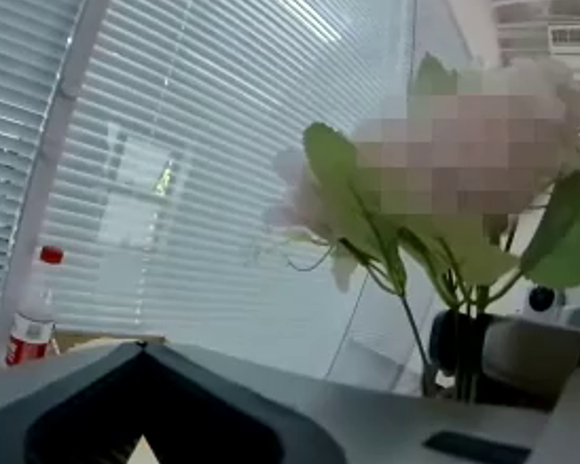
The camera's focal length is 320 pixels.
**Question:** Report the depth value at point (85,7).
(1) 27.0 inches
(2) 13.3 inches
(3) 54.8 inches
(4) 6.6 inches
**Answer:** (2) 13.3 inches

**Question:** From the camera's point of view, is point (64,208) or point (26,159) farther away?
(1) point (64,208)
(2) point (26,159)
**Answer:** (1) point (64,208)

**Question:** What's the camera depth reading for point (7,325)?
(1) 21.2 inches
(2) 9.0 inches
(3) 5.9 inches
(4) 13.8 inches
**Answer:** (4) 13.8 inches

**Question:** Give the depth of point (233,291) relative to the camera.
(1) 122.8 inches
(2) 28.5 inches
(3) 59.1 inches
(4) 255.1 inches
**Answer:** (2) 28.5 inches

